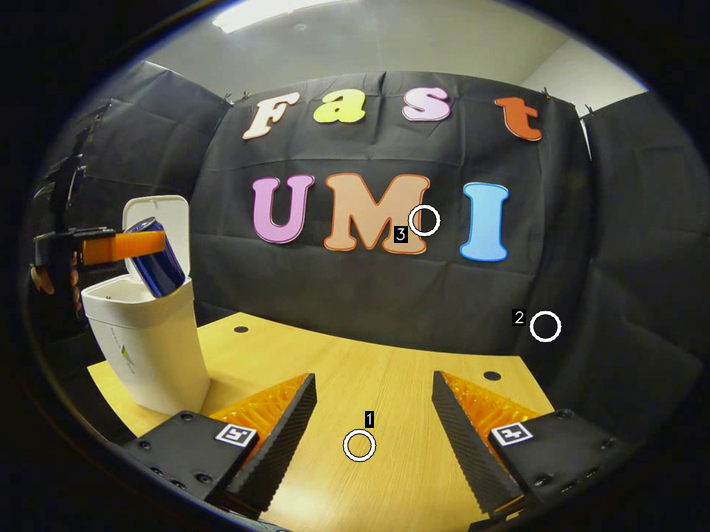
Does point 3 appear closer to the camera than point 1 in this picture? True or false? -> false
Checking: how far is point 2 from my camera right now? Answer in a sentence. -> I'd estimate 64.5 cm.
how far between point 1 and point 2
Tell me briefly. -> About 76.6 cm, straight-line.
